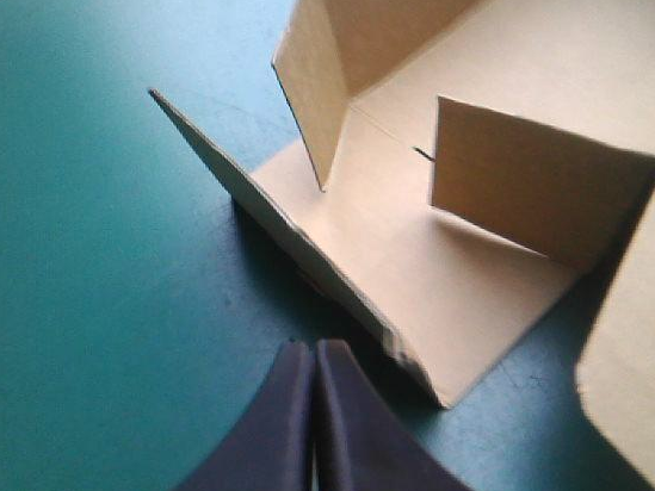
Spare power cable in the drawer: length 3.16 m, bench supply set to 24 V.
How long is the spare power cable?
The spare power cable is 3.16 m long.
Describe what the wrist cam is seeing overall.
A brown cardboard box sits unfolded or open on a teal-green surface, with several flaps sticking up at angles. Dark gripper fingers poke in from the bottom edge of the frame. Nothing else is visible on the surface.
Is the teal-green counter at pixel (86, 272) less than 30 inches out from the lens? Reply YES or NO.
YES
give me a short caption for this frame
Gripper near open cardboard on green surface
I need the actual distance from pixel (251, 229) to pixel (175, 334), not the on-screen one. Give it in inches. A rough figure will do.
3 inches
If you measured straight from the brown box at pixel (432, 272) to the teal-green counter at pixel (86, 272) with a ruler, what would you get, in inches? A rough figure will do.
8 inches
